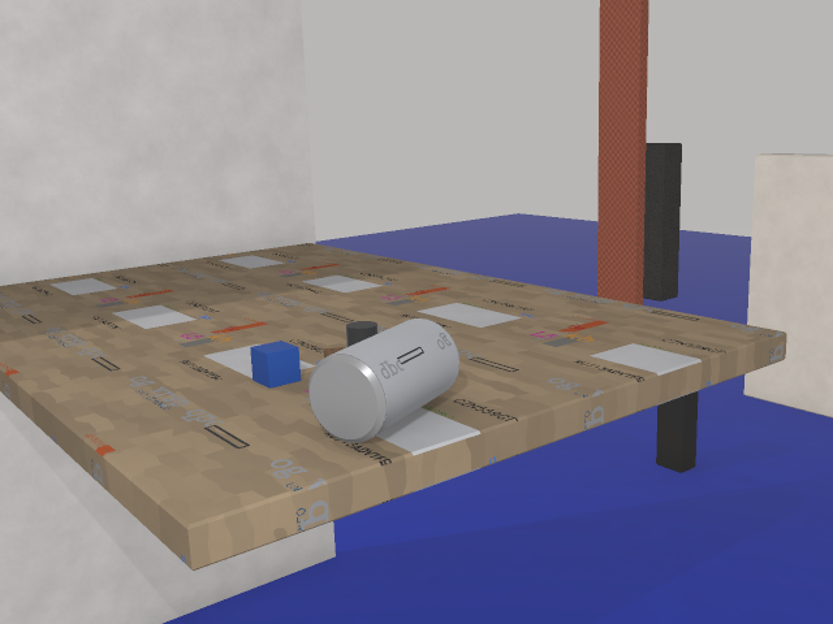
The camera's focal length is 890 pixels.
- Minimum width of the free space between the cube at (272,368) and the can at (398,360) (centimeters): 8.9
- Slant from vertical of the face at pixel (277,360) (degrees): 0
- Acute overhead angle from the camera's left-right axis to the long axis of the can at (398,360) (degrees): 61
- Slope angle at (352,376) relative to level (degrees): 90
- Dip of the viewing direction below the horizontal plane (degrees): 13
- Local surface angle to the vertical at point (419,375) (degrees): 12
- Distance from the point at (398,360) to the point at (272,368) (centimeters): 16.9
